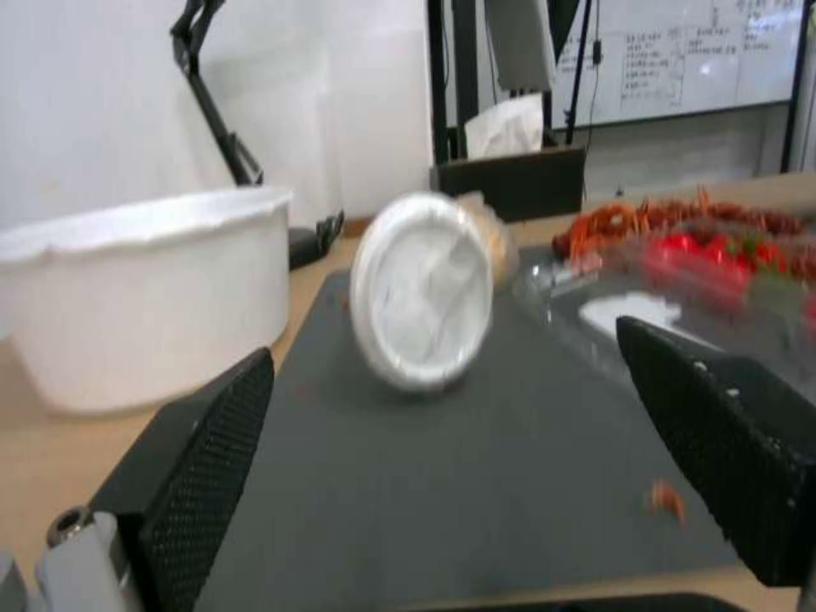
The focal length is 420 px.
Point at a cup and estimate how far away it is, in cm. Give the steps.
Location: (422, 291)
Edge pixels: (350, 295), (493, 288)
Size in the image = √((493 − 350)² + (295 − 288)²) = 143 px
Real size ≈ 8.2 cm
Depth = focal length × real size / size in the image = 420 × 8.2 / 143 = 24.1 cm
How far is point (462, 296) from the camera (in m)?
0.24
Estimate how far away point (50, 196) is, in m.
0.69
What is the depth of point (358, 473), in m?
0.20
